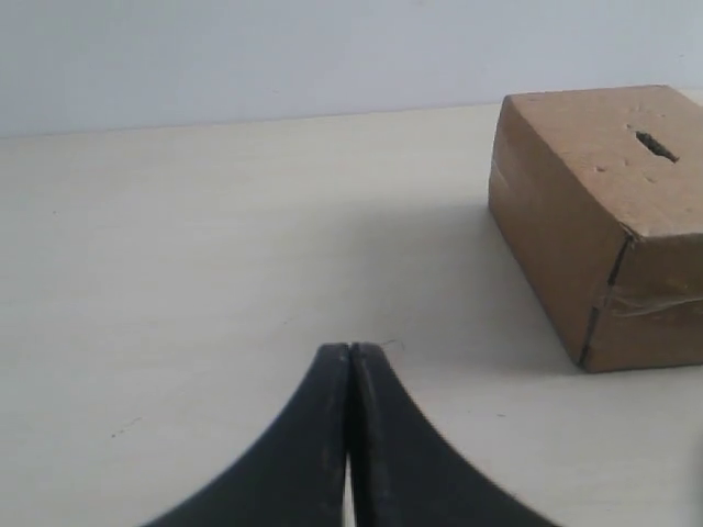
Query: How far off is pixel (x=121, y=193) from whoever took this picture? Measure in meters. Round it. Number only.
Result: 0.53
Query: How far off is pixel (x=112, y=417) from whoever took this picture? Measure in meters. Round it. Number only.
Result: 0.32
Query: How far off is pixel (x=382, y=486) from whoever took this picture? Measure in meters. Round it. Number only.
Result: 0.07
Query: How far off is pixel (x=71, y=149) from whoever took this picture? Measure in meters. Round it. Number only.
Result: 0.62
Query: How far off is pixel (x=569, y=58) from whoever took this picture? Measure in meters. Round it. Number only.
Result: 0.66
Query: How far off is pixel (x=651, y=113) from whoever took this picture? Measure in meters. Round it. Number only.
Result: 0.39
